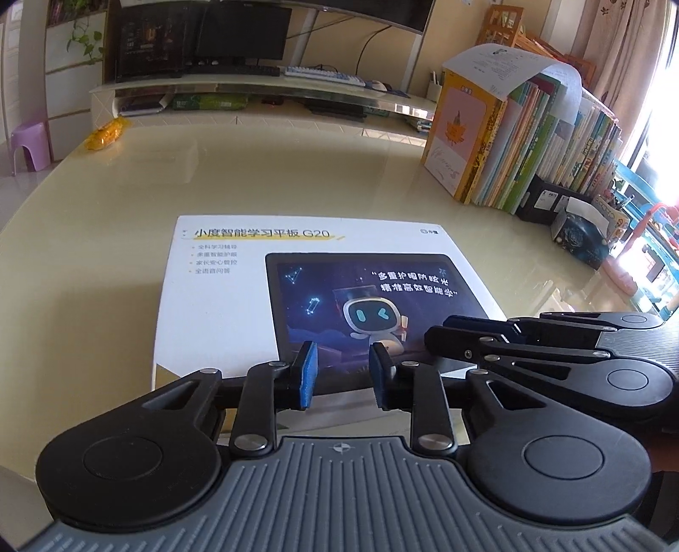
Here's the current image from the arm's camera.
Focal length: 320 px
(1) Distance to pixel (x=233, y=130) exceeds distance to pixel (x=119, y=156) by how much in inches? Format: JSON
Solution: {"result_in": 5.7}
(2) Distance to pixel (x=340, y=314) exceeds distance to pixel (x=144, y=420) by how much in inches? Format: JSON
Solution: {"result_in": 5.1}
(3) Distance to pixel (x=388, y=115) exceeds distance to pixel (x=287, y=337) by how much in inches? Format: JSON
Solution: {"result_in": 52.2}
